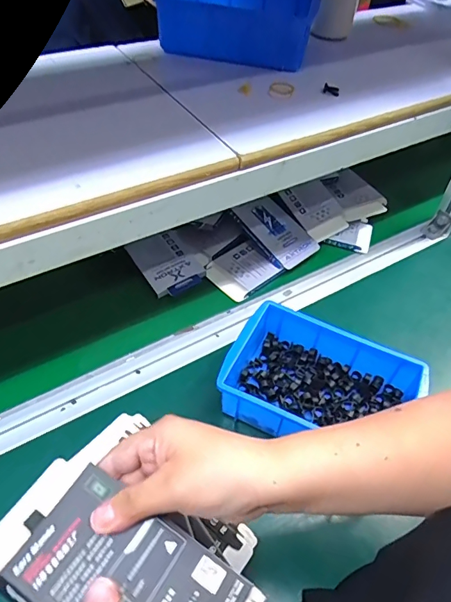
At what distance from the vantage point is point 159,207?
40.6 centimetres

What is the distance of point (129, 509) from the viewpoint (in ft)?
0.913

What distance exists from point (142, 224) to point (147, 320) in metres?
0.195

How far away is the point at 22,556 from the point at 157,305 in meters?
0.352

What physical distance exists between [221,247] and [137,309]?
0.529 feet

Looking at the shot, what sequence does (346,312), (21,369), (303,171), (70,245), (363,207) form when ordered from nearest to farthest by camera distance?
(70,245), (303,171), (21,369), (346,312), (363,207)

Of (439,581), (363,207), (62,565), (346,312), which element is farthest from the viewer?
(363,207)

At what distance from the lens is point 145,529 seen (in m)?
0.289

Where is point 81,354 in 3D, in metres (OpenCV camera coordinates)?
(-0.173, 0.065, 0.543)

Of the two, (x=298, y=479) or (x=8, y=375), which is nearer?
(x=298, y=479)

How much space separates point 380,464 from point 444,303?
1.362ft

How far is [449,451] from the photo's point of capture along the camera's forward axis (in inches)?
10.89

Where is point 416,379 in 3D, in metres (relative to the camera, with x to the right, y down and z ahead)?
(0.210, 0.087, 0.483)

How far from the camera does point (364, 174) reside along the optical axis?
0.770 m

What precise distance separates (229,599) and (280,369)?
270 millimetres

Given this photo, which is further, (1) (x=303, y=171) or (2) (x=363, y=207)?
(2) (x=363, y=207)

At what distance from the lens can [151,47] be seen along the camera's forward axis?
1.872ft

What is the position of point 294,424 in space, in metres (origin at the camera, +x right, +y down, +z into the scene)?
(0.067, 0.119, 0.430)

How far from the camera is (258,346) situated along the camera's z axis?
0.539 m

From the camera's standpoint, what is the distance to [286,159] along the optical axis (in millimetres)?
448

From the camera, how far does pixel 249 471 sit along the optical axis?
276 mm

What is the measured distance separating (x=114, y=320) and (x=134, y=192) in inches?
8.76

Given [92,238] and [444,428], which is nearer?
[444,428]
